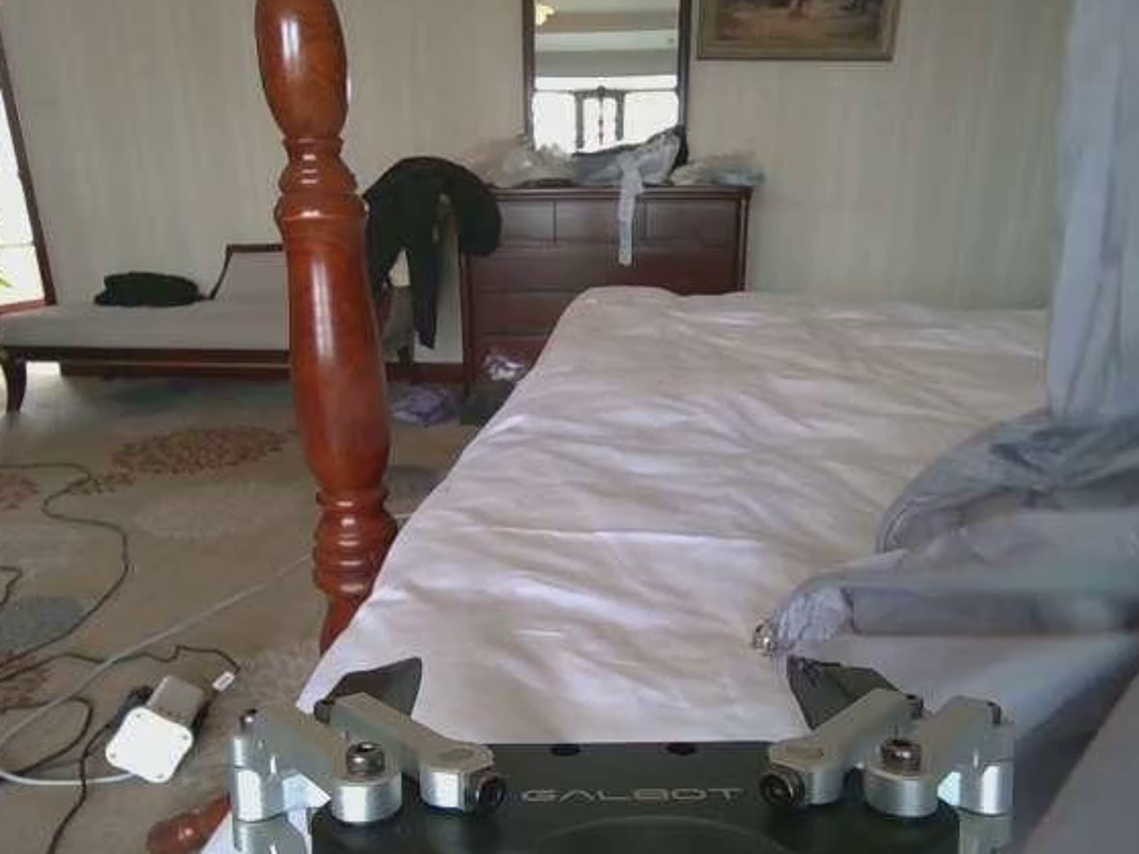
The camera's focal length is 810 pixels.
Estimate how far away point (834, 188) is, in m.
3.536
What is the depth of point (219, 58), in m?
3.576
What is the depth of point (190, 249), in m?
3.870
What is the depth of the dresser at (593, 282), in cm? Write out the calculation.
True size ≈ 116.1 cm
Opposite edges: (460, 288), (743, 276)
Size in pixels = sqrt((743 - 460)^2 + (288 - 276)^2) = 283 px
Distance = focal length * true size / size in pixels = 810 * 116.1 / 283 = 332.3 cm
